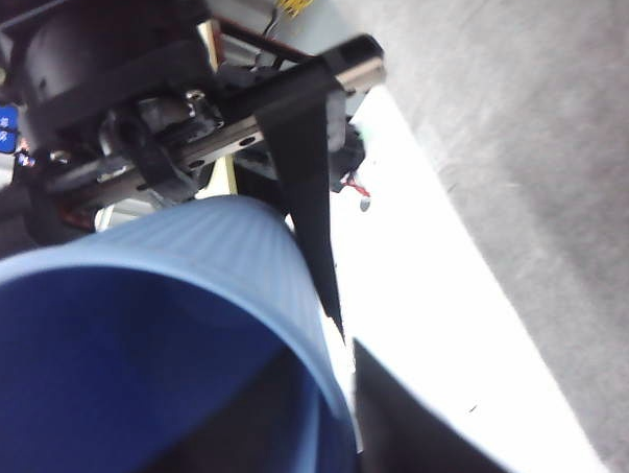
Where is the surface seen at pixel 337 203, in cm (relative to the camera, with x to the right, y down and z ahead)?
(2.3, -3.4, 47.6)

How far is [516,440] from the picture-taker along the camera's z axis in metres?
0.257

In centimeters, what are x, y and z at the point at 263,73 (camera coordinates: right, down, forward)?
(-1.6, -5.2, 15.2)

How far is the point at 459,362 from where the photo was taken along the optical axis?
30.1cm

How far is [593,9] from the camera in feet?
0.877

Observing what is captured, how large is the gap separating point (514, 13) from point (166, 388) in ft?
1.047

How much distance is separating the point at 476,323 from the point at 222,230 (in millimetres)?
236

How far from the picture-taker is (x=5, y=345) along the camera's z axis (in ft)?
0.324

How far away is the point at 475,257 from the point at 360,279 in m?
0.128

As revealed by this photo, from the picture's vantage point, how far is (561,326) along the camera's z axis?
24.8cm

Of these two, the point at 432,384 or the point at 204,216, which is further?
the point at 432,384

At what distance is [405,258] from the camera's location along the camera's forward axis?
14.48 inches

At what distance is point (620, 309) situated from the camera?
0.736 ft

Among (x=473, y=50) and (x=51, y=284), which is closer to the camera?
(x=51, y=284)

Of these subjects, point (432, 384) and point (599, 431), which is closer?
point (599, 431)

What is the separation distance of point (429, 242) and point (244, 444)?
0.949 ft

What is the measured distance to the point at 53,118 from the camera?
0.437 ft

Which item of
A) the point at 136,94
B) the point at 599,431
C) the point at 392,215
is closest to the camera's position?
the point at 136,94

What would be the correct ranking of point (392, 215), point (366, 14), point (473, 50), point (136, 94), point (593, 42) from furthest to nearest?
point (366, 14)
point (392, 215)
point (473, 50)
point (593, 42)
point (136, 94)

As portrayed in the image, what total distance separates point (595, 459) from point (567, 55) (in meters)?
0.220

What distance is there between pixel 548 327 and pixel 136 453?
0.215 meters

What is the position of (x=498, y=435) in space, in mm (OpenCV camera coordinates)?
(105, 114, 268)

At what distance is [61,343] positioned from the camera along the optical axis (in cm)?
11.6
